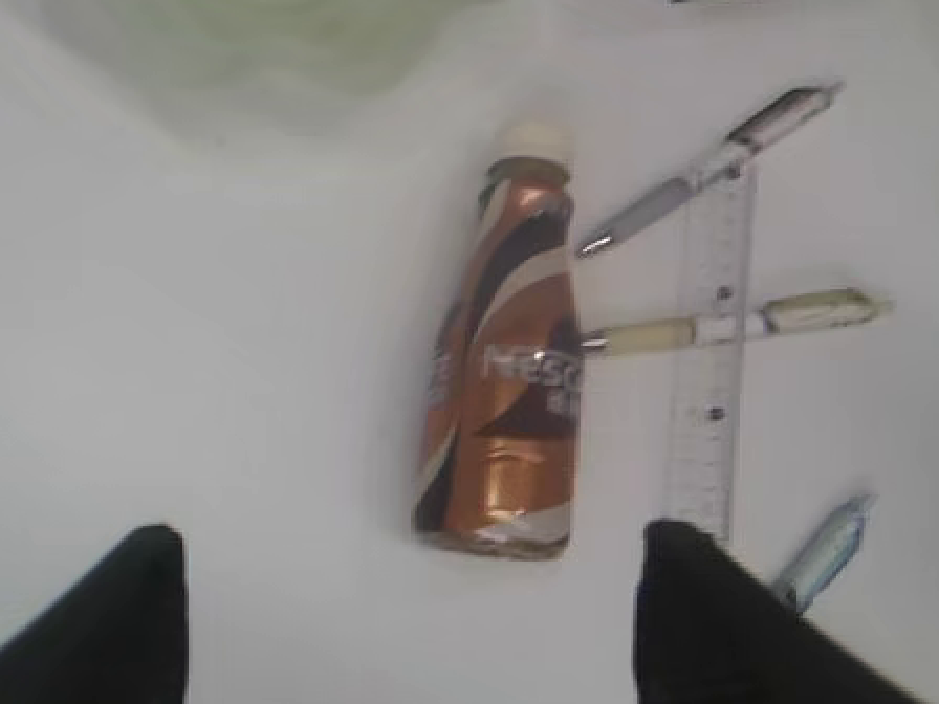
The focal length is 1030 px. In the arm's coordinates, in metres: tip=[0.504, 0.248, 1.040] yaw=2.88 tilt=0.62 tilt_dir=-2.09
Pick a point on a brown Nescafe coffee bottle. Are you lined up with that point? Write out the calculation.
Brown Nescafe coffee bottle: pixel (504, 397)
Going straight down, the gripper lands at: (272, 574)
Error right in the picture ≈ 0.074 m
Error up in the picture ≈ 0.061 m
Picture right, in the arm's axes = (cos(yaw), sin(yaw)) = (cos(2.88), sin(2.88)) = (-0.966, 0.259)
Picture up, in the arm's axes = (-sin(yaw), cos(yaw)) = (-0.259, -0.966)
Move = error right × picture right + error up × picture up = 0.074 × (-0.966, 0.259) + 0.061 × (-0.259, -0.966) = (-0.087, -0.040) m
Target = tip + move = (0.504, 0.248) + (-0.087, -0.040) = (0.417, 0.208) m
Distance to move = √((-0.087)² + (-0.040)²) = 0.096 m
Lined up (within 0.02 m)? 0.096 ≥ 0.02, so no
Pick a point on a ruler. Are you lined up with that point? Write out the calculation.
Ruler: pixel (717, 229)
Going straight down, the gripper lands at: (272, 574)
Error right in the picture ≈ 0.182 m
Error up in the picture ≈ 0.145 m
Picture right, in the arm's axes = (cos(yaw), sin(yaw)) = (cos(2.88), sin(2.88)) = (-0.966, 0.259)
Picture up, in the arm's axes = (-sin(yaw), cos(yaw)) = (-0.259, -0.966)
Move = error right × picture right + error up × picture up = 0.182 × (-0.966, 0.259) + 0.145 × (-0.259, -0.966) = (-0.213, -0.093) m
Target = tip + move = (0.504, 0.248) + (-0.213, -0.093) = (0.291, 0.155) m
Distance to move = √((-0.213)² + (-0.093)²) = 0.232 m
Lined up (within 0.02 m)? 0.232 ≥ 0.02, so no
